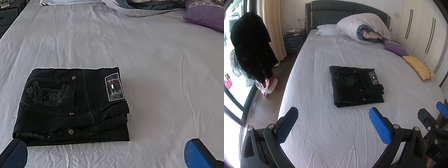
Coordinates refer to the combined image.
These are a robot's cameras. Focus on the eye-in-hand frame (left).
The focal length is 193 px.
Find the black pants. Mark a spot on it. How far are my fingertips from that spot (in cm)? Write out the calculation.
Where the fingertips would meet: at (105, 136), depth ≈ 12.9 cm
Black pants: at (74, 107), depth ≈ 44.2 cm
Ahead = object depth − fingertip depth = 44.2 − 12.9 = 31.3 cm
Right of the fingertips ≈ -7.1 cm
Down from the fingertips ≈ 1.8 cm
Total distance = √(ahead² + right² + down²) = √(31.3² + (-7.1)² + 1.8²) = 32.1 cm
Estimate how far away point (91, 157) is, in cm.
36.9
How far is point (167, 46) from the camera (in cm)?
73.3
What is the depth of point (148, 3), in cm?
100.8
